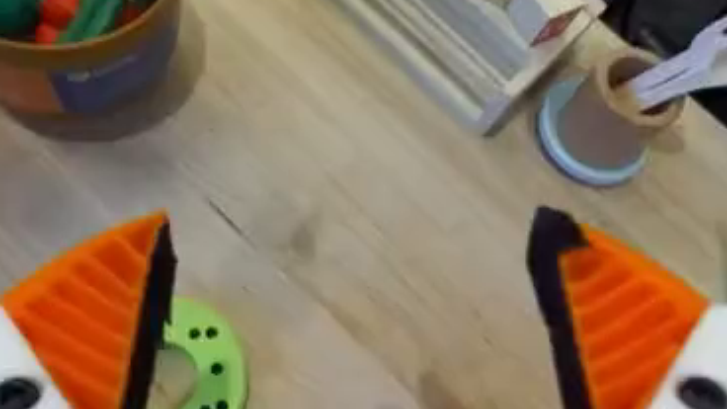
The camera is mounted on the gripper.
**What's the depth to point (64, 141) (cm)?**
Around 41.9 centimeters.

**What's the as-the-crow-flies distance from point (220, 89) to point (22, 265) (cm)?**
Around 15.7 centimeters.

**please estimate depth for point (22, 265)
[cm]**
Around 38.8 centimeters.

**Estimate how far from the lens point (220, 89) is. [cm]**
Around 45.6 centimeters.

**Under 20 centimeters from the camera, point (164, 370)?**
No.

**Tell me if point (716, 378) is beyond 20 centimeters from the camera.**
No.

